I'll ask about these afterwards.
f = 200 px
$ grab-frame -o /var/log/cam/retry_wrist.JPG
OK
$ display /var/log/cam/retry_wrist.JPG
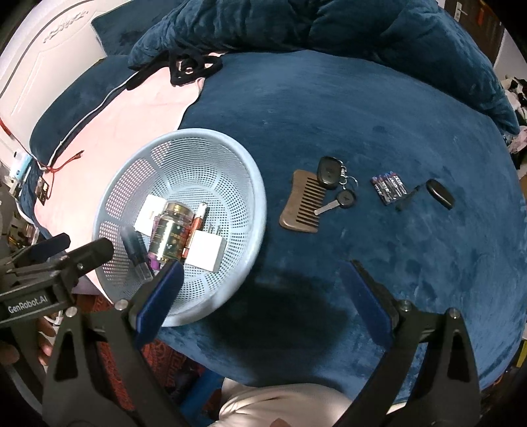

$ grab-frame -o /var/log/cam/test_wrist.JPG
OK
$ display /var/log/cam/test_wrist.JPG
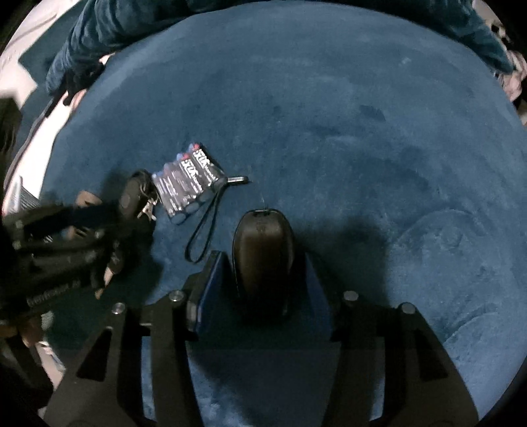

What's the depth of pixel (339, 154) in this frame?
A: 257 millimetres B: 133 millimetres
B
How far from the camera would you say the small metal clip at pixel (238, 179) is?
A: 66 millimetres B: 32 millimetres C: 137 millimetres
C
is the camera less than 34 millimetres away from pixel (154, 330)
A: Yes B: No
B
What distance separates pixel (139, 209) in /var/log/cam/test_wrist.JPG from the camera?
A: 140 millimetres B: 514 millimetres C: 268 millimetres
A
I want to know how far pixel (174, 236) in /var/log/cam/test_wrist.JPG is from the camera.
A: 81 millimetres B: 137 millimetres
B
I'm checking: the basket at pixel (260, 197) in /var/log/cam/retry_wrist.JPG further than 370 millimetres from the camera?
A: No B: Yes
A
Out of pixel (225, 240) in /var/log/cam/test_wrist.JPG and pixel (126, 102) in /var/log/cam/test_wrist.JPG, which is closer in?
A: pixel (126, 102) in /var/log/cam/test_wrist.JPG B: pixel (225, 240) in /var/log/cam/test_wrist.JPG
B
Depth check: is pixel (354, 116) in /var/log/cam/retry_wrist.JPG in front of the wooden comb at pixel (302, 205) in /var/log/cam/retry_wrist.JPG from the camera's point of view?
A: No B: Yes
A
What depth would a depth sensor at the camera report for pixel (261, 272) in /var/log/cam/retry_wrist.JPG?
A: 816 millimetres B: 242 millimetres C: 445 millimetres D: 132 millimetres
B
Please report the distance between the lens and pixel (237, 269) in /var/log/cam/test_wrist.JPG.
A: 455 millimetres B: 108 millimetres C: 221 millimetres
B
